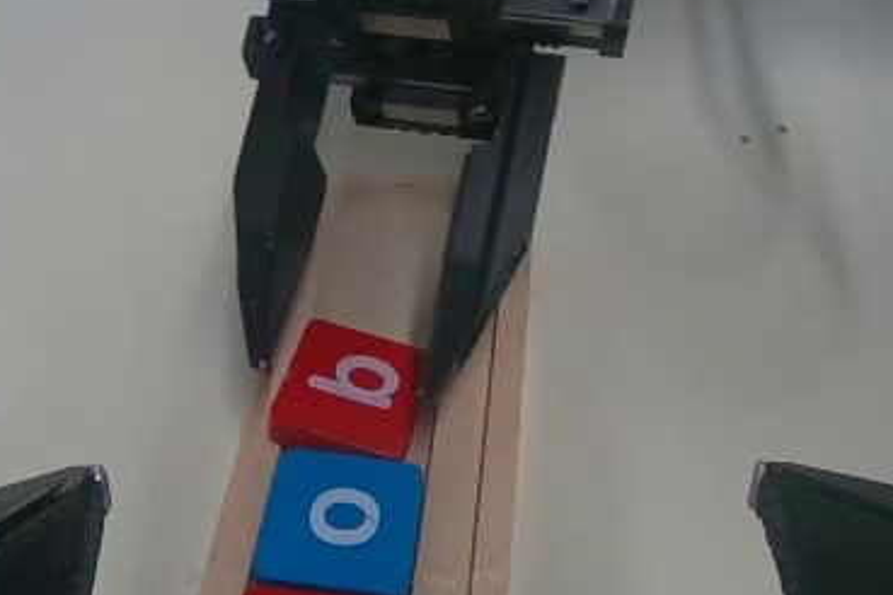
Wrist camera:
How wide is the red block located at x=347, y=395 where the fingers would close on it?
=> 32 mm
